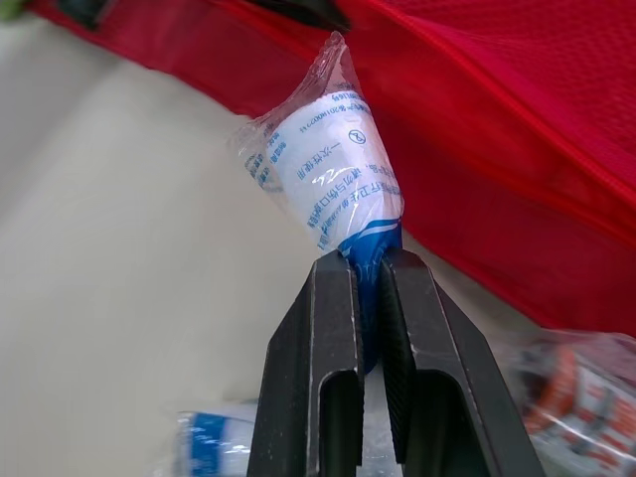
Which is at a greater distance from the camera, the spot at pixel (408, 314) or the plastic-wrapped bandage roll at pixel (333, 164)?

the plastic-wrapped bandage roll at pixel (333, 164)

Which is at a greater distance from the camera, the spot at pixel (409, 421) or the spot at pixel (604, 408)?

the spot at pixel (604, 408)

Which is farther from the spot the photo was taken from, the spot at pixel (369, 188) or the spot at pixel (84, 56)?

the spot at pixel (84, 56)

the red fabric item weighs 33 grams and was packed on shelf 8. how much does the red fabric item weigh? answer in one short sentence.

it weighs 33 grams.

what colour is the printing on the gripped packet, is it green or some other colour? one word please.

blue

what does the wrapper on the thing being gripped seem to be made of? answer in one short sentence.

it seems to be made of clear plastic.

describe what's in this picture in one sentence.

a dark gripper is holding a plastic-wrapped white roll with printed text above a pale surface, with a red fabric item and other wrapped packets nearby.

What's the depth of the spot at pixel (165, 98) in this frame (millimeters)?

~178 mm

